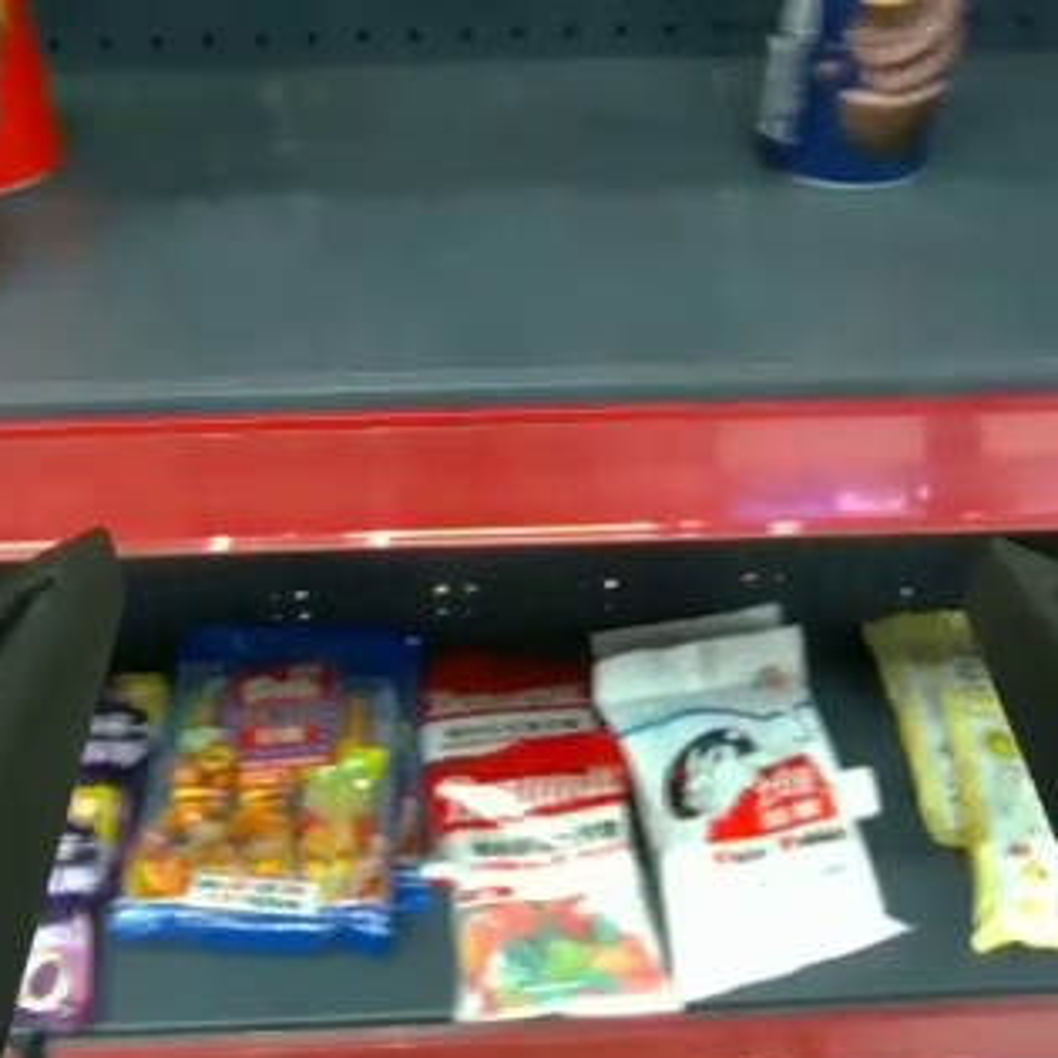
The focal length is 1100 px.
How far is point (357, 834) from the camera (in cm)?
65.9
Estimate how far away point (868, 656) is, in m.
0.786
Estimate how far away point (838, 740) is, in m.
0.738
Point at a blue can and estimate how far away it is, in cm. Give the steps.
Position in the image: (861, 52)
Opposite edges: (764, 94), (945, 94)
Size in pixels = 945 − 764 = 181 px
Physical size ≈ 6.5 cm
Distance = focal length × physical size ÷ size in pixels = 1100 × 6.5 ÷ 181 = 39.5 cm
